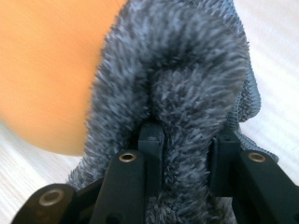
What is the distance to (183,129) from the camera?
7.8 cm

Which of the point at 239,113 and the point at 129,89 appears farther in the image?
the point at 239,113

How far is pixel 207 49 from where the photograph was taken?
0.239 ft

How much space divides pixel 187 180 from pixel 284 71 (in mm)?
150

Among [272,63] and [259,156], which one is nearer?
[259,156]

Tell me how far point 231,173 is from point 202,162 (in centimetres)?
1.1

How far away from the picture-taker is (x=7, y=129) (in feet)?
0.570

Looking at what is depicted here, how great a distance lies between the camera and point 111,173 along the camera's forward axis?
0.065 m

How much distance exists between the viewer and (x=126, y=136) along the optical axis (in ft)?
0.293

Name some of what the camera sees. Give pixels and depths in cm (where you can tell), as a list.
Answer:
- grey fur (184, 107): 7.7 cm
- orange plush (34, 65)

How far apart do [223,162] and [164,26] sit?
55mm

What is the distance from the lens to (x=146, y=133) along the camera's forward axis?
0.081 metres

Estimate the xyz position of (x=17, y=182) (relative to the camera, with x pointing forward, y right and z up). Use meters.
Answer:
(0.162, -0.102, -0.055)

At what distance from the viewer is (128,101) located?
0.273 feet

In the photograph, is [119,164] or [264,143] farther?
[264,143]

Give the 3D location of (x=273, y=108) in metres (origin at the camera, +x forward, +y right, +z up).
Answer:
(0.162, 0.103, 0.003)

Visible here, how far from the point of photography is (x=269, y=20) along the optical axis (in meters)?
0.181

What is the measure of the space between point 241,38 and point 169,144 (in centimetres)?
5.1
